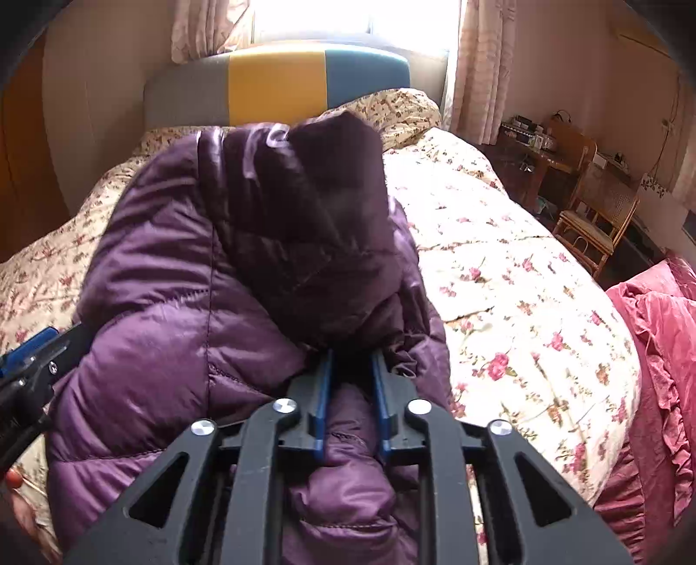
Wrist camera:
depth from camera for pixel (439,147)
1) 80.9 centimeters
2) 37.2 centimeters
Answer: 1
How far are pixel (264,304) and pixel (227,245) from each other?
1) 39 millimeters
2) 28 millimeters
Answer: 1
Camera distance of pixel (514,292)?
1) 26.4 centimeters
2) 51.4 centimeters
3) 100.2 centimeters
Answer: 1
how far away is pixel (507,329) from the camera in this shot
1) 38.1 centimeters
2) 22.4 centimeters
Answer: 2
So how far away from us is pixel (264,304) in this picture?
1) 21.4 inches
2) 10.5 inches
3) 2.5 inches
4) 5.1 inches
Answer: 4
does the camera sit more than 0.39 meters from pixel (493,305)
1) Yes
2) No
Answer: 2
